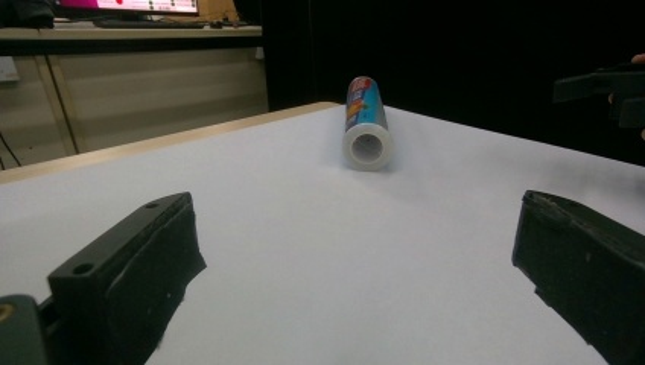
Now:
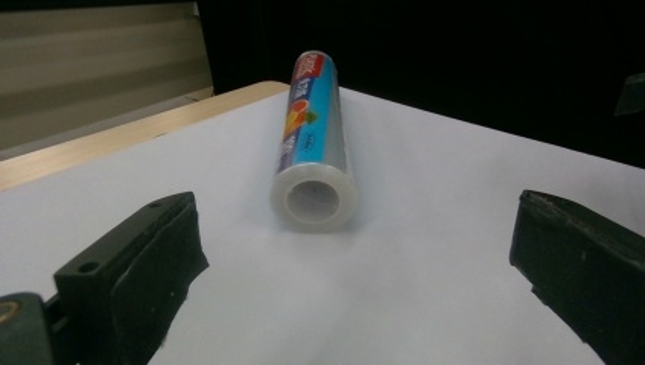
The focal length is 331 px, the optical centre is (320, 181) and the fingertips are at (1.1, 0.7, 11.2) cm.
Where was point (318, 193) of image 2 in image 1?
[370, 143]
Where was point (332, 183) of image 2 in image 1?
[379, 136]
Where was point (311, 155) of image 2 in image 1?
[367, 120]
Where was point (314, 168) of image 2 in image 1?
[369, 126]
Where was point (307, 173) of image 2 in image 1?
[365, 129]
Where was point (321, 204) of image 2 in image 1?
[372, 150]
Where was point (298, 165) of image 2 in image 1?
[359, 124]
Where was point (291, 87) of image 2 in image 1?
[348, 97]
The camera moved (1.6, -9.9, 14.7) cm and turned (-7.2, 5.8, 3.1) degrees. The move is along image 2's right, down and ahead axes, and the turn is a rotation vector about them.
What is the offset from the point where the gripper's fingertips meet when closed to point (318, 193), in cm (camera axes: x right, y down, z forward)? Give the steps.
Match in image 1: (370, 143)
Lens distortion: small
With the camera's turn undone = (370, 143) rotated by (7.2, -5.8, -3.1) degrees = (334, 99)
Parallax in y = 99 - 193 = -94 px
Pixels from centre = 99 - 181 = -82 px
Depth = (focal length * move down - pixels from centre * move ahead) / parallax = (331 * (-9.9) - (-82) * 14.7) / (-94) = (-3276.9 - (-1205.4)) / (-94) = -2071.5 / (-94) = 22.0 cm
Right of the camera = (x - centre x) * depth / focal length = (318 - 320) * 22.0 / 331 = -0.1 cm
Down from the camera = (y - centre y) * depth / focal length = (193 - 181) * 22.0 / 331 = 0.8 cm
From the fingertips = (right, down, depth) - fingertips = (-0.1, 0.8, 22.0) - (1.1, 0.7, 11.2) = (-1.2, 0.1, 10.8) cm
Between the fingers? no
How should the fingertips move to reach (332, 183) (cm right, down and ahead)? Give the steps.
Match in image 1: (379, 136)
Lens distortion: small
With the camera's turn undone = (379, 136) rotated by (7.2, -5.8, -3.1) degrees = (342, 91)
Parallax in y = 91 - 183 = -92 px
Pixels from centre = 91 - 181 = -90 px
Depth = (focal length * move down - pixels from centre * move ahead) / parallax = (331 * (-9.9) - (-90) * 14.7) / (-92) = (-3276.9 - (-1323)) / (-92) = -1953.9 / (-92) = 21.2 cm
Right of the camera = (x - centre x) * depth / focal length = (332 - 320) * 21.2 / 331 = 0.8 cm
Down from the camera = (y - centre y) * depth / focal length = (183 - 181) * 21.2 / 331 = 0.1 cm
From the fingertips = (right, down, depth) - fingertips = (0.8, 0.1, 21.2) - (1.1, 0.7, 11.2) = (-0.3, -0.6, 10.0) cm
Between the fingers? no
